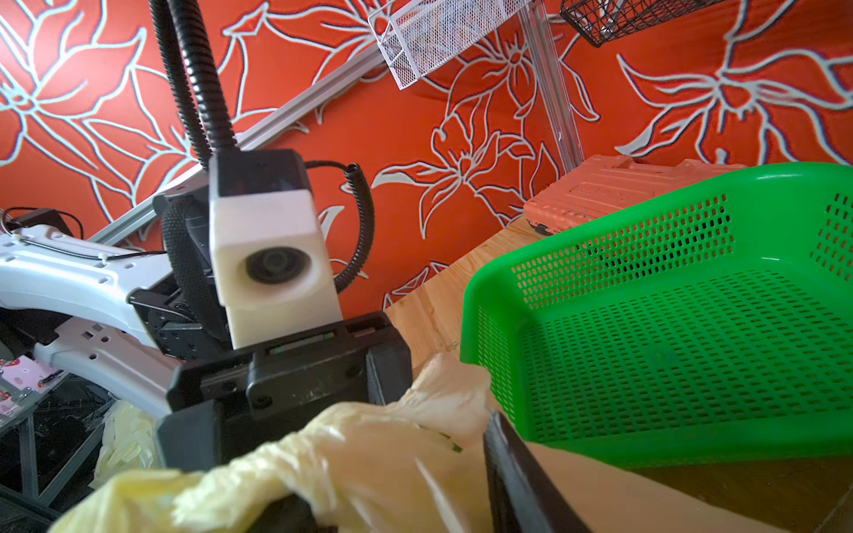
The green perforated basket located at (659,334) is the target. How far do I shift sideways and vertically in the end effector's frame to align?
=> 27 centimeters to the right; 13 centimeters down.
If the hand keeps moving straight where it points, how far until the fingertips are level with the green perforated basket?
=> 21 centimeters.
